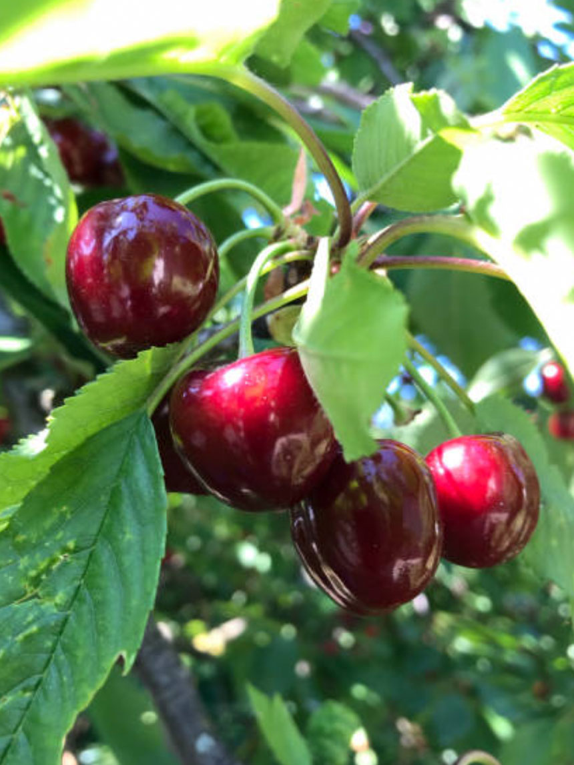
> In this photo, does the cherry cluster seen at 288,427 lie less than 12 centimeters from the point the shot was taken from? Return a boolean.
false
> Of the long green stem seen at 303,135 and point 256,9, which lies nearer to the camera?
Looks like point 256,9.
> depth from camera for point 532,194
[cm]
Close to 19.5 centimeters.
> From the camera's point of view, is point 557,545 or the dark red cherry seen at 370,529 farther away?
Point 557,545.
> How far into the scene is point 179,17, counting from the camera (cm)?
That's 16.2 centimeters.
